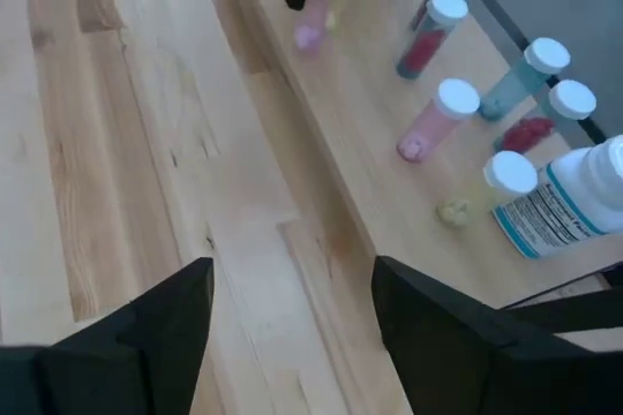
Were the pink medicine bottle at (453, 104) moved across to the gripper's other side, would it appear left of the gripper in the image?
yes
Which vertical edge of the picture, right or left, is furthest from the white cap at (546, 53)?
left
